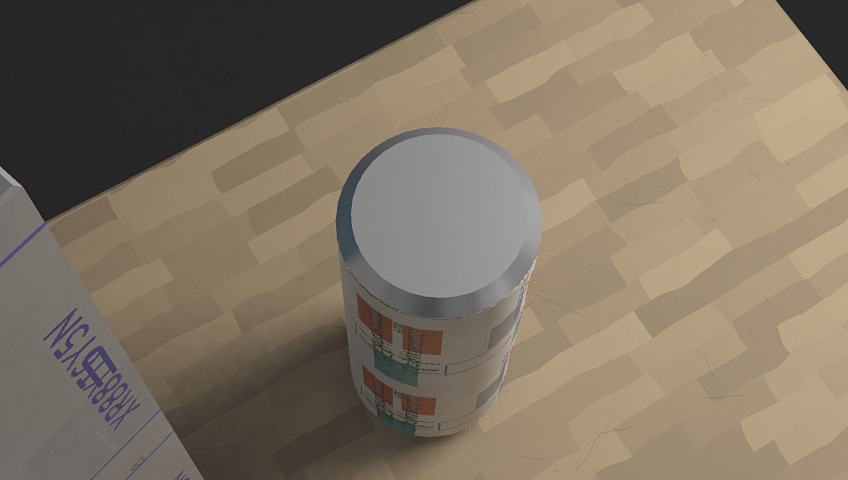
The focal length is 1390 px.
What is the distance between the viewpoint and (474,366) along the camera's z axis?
0.40m

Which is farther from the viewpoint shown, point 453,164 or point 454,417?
point 454,417

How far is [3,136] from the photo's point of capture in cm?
128.1

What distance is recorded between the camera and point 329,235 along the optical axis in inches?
19.48

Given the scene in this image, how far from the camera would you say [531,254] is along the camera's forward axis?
1.158 ft

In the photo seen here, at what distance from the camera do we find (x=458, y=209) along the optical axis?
0.35 m

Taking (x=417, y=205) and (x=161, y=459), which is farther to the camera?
(x=417, y=205)

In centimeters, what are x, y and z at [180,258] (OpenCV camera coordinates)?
(-8.6, 0.7, 49.1)

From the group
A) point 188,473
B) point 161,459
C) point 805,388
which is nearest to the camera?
point 161,459

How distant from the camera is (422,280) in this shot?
0.35 metres

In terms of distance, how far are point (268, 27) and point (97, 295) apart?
0.87 metres

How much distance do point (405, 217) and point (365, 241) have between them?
0.01 metres

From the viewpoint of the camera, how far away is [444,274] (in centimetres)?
34.7

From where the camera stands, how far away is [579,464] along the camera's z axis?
0.47m

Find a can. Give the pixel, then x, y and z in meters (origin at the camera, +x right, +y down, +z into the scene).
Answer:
(435, 275), at (0.003, 0.009, 0.347)

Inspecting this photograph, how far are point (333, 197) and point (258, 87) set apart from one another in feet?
2.70

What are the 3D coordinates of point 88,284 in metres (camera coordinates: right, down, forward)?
(-0.117, 0.016, 0.486)

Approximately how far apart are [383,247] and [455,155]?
31 millimetres
